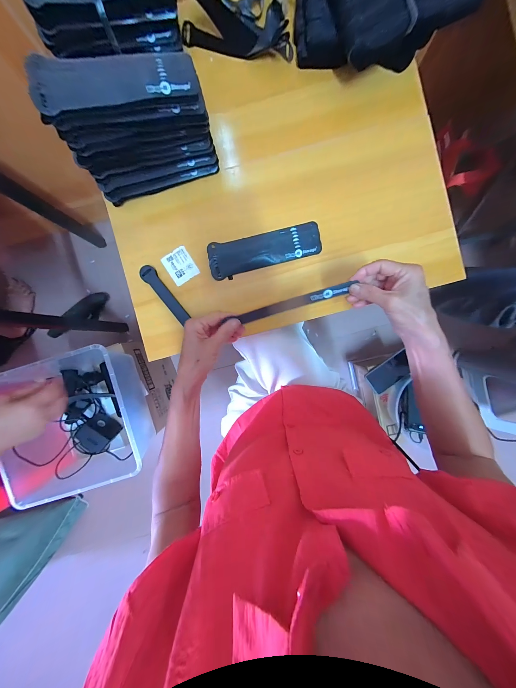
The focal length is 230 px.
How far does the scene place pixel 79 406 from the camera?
60.2cm

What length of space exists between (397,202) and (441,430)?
15.58 inches

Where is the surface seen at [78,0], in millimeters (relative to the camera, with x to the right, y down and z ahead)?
(-251, -481, 315)

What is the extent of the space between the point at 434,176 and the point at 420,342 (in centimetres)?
33.6

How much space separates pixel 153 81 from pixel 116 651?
22.93 inches

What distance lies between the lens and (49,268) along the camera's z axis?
3.260ft

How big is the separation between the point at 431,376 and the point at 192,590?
1.134 feet

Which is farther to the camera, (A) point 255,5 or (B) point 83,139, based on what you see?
(A) point 255,5

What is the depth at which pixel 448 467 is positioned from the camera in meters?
0.323

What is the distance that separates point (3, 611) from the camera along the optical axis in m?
0.785

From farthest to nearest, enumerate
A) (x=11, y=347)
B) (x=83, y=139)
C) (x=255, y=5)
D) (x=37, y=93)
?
1. (x=11, y=347)
2. (x=255, y=5)
3. (x=83, y=139)
4. (x=37, y=93)

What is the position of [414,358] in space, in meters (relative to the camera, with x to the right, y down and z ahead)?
(0.217, 0.020, 0.311)

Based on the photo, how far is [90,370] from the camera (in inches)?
25.11

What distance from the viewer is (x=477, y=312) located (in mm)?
574

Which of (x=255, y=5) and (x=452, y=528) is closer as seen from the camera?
(x=452, y=528)

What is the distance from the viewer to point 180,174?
39.7 centimetres

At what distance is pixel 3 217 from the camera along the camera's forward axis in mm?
823

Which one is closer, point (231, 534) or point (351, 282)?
point (231, 534)

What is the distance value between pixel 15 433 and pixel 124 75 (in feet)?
1.777

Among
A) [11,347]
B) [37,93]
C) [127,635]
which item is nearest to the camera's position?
[127,635]

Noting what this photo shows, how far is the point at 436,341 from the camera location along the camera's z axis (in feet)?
0.912

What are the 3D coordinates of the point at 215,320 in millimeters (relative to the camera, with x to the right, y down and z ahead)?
(-60, -33, 318)

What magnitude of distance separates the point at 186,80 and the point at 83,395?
689 mm
